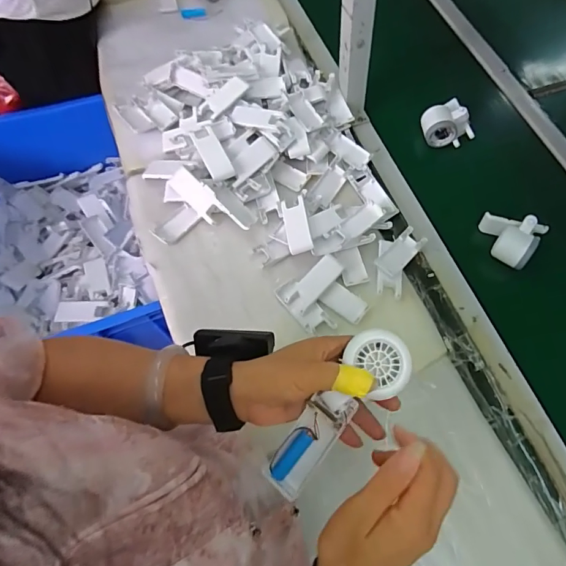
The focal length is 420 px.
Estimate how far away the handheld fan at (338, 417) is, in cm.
36.3
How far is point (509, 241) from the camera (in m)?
0.652
